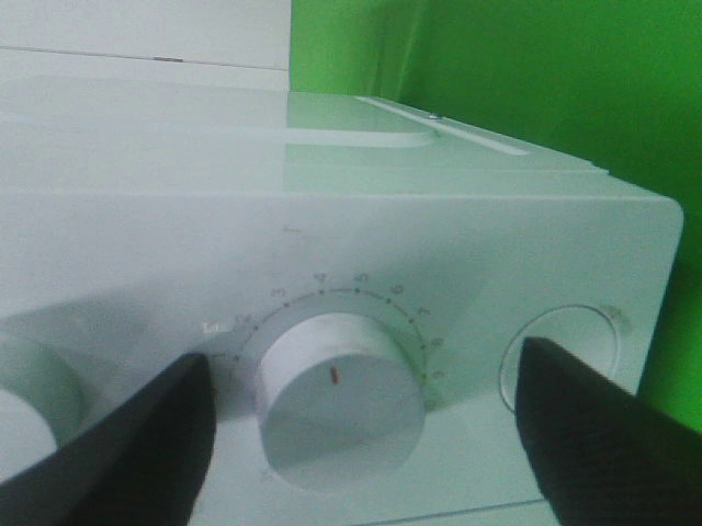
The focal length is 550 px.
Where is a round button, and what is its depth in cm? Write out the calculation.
Position in the image: (340, 402)
Edge pixels: (303, 322), (365, 479)
Span in the image = √((365 - 303)² + (479 - 322)²) = 169 px
Physical span ≈ 3.9 cm
Depth = focal length · physical span / span in the image = 550 · 3.9 / 169 = 12.7 cm
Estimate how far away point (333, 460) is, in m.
0.122
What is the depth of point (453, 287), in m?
0.133
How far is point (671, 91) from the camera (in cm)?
16.7
